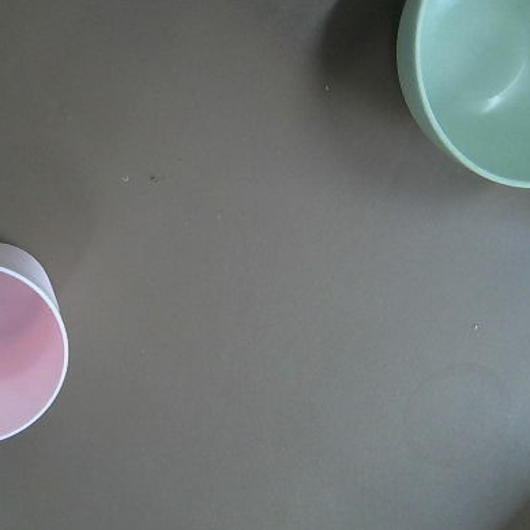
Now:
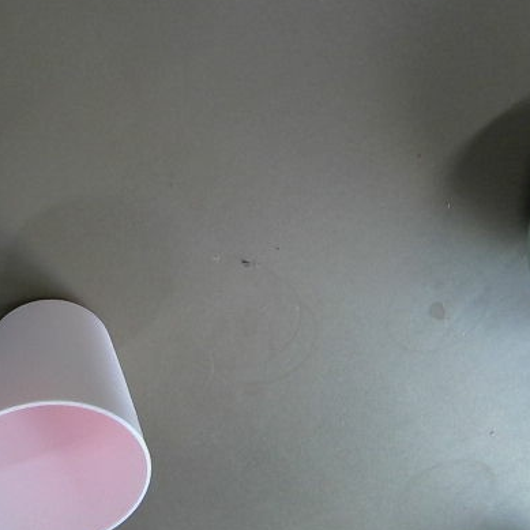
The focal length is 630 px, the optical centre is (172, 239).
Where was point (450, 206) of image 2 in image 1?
[328, 87]
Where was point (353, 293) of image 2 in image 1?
[267, 191]
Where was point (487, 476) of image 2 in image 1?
[491, 380]
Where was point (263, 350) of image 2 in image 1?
[200, 267]
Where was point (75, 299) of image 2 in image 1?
[9, 241]
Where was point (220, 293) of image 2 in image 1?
[139, 213]
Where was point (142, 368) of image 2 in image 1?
[88, 306]
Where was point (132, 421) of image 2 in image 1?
[39, 290]
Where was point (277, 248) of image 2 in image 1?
[179, 158]
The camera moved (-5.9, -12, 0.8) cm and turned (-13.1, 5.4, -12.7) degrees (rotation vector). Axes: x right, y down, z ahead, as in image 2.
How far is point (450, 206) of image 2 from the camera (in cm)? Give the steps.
In image 1: (328, 87)
Lens distortion: small
With the camera's turn undone = (328, 87) rotated by (13.1, -5.4, 12.7) degrees = (324, -36)
Parallax in y = -36 - 206 = -242 px
Pixels from centre = -36 - 239 = -275 px
Depth = (focal length × move down - pixels from centre × move ahead) / parallax = (630 × (-12) - (-275) × 0.8) / (-242) = (-7560 - (-220)) / (-242) = -7340 / (-242) = 30.3 cm
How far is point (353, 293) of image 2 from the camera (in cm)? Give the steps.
In image 1: (267, 191)
Lens distortion: small
With the camera's turn undone = (267, 191) rotated by (13.1, -5.4, 12.7) degrees = (235, 60)
Parallax in y = 60 - 293 = -233 px
Pixels from centre = 60 - 239 = -179 px
Depth = (focal length × move down - pixels from centre × move ahead) / parallax = (630 × (-12) - (-179) × 0.8) / (-233) = (-7560 - (-143.2)) / (-233) = -7416.8 / (-233) = 31.8 cm
